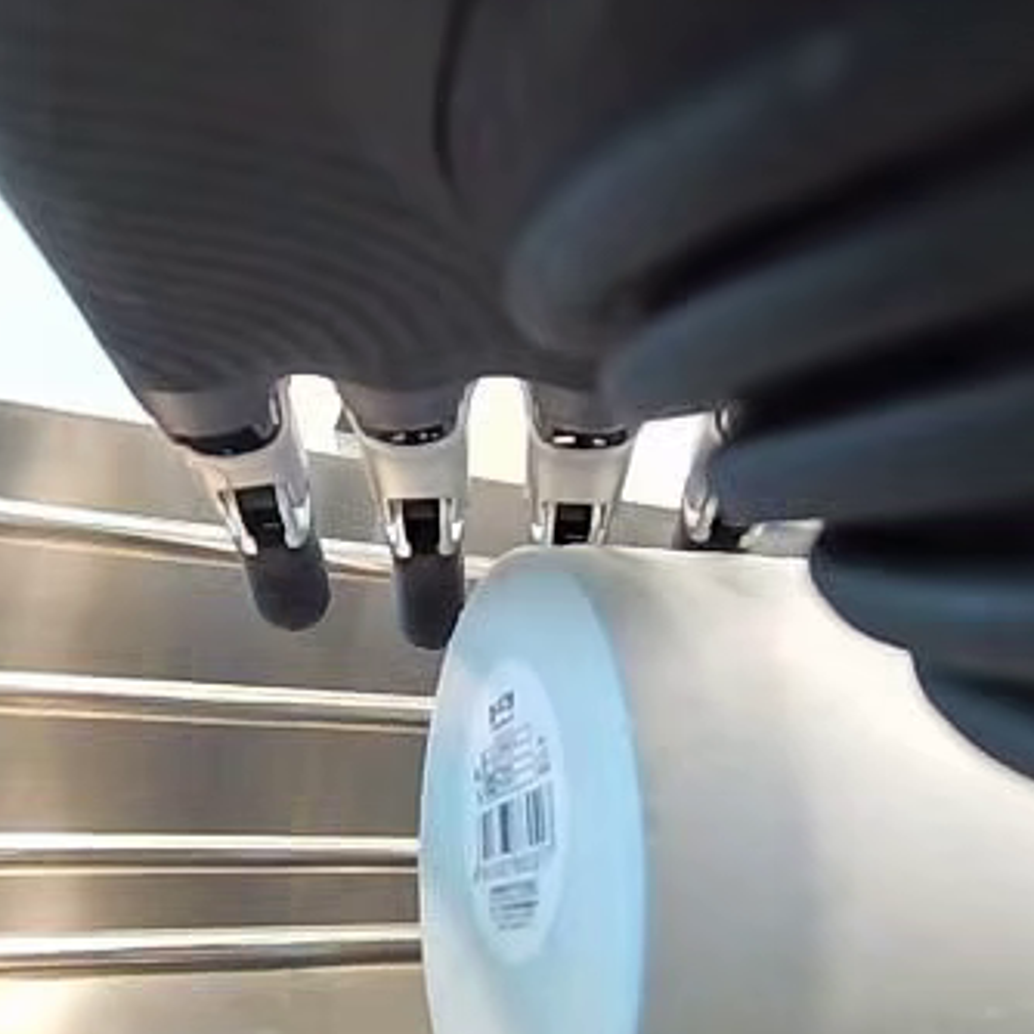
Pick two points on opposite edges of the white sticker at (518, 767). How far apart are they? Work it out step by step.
True span ≈ 3.1 cm
Endpoints: (518, 664), (518, 958)
Span in the image = 958 − 664 = 294 px
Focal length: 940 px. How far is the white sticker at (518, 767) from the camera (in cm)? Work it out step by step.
Depth = focal length × true span / span in the image = 940 × 3.1 / 294 = 9.9 cm
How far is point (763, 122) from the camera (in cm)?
5.6
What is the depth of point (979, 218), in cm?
5.4
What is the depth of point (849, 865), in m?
0.085
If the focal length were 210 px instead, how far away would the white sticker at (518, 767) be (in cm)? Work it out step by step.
Depth = focal length × true span / span in the image = 210 × 3.1 / 294 = 2.2 cm
